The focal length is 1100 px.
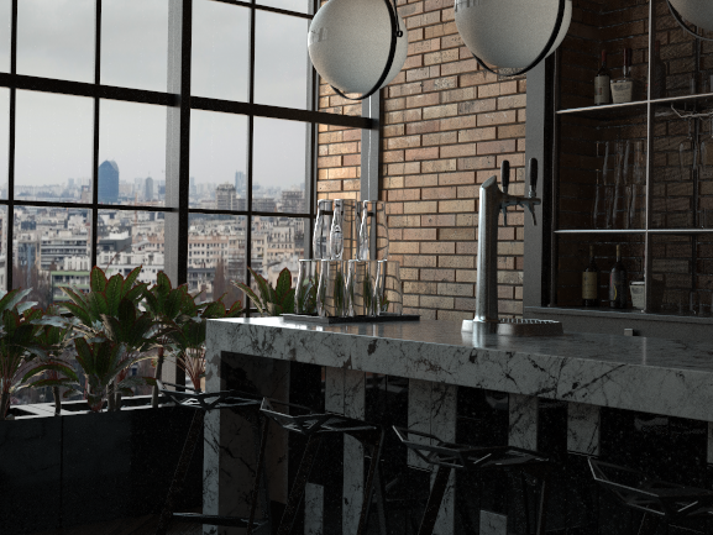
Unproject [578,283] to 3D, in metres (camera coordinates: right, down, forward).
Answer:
(1.10, 0.08, 5.35)

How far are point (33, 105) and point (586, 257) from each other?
2.70 m

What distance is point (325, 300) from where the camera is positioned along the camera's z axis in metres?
3.71

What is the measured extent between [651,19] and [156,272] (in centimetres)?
262

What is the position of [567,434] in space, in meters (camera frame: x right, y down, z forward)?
(0.54, 0.43, 2.77)

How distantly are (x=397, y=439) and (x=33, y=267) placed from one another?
7.91 feet

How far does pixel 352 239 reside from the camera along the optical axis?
3743 mm

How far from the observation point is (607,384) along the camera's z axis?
94.6 inches

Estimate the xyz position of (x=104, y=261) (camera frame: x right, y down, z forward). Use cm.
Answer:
(-118, -3, 526)

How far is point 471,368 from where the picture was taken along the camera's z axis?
9.04 ft

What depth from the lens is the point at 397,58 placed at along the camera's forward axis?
363cm

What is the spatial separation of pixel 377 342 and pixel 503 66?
872 millimetres

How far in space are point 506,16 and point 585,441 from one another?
1167mm

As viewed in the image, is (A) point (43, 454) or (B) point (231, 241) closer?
(A) point (43, 454)

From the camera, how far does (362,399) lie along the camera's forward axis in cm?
345

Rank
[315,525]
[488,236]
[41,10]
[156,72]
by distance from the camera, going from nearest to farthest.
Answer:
1. [488,236]
2. [315,525]
3. [41,10]
4. [156,72]

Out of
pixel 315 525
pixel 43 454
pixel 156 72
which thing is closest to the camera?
pixel 315 525

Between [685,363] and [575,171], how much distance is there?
3.06 m

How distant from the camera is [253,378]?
12.5 ft

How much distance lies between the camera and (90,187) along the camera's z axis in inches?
205

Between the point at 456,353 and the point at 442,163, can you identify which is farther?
the point at 442,163

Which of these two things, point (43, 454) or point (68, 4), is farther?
point (68, 4)

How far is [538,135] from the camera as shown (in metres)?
5.19
